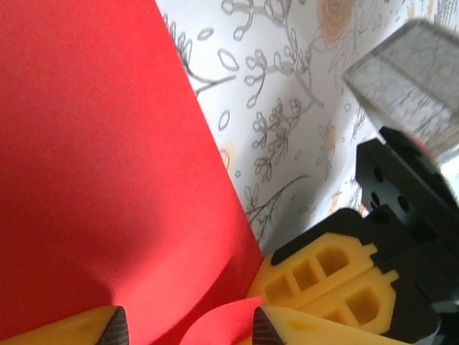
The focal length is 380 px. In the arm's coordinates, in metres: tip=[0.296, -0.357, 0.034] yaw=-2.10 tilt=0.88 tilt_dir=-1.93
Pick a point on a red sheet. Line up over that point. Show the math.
Red sheet: pixel (50, 184)
Where the gripper would land: (143, 296)
Gap right in the picture ≈ -0.023 m
Gap up in the picture ≈ 0.040 m
Picture right, in the arm's axes = (cos(yaw), sin(yaw)) = (cos(-2.10), sin(-2.10)) = (-0.505, -0.863)
Picture up, in the arm's axes = (-sin(yaw), cos(yaw)) = (0.863, -0.505)
Move = gap right × picture right + gap up × picture up = -0.023 × (-0.505, -0.863) + 0.040 × (0.863, -0.505) = (0.046, 0.000) m
Target = tip + move = (0.296, -0.357) + (0.046, 0.000) = (0.342, -0.357) m
Length of the move = √(0.046² + 0.000²) = 0.046 m
Lined up to begin with (within 0.02 m)? 0.046 ≥ 0.02, so no
